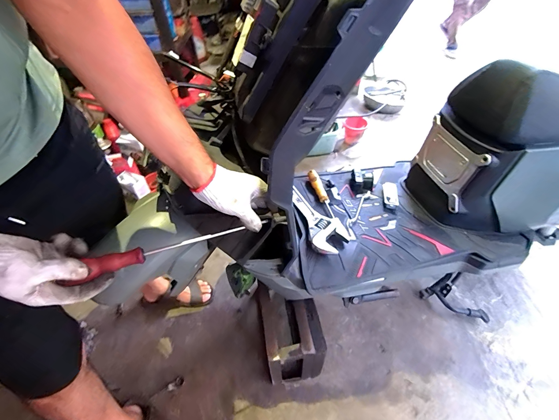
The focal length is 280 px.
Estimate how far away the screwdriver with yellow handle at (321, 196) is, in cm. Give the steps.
Edge pixels: (310, 170), (333, 217)
Physical size: about 15.1 cm
Size in pixels = sqrt((333 - 310)^2 + (217 - 170)^2) = 52 px
Depth = focal length * physical size / size in pixels = 280 * 15.1 / 52 = 81.3 cm
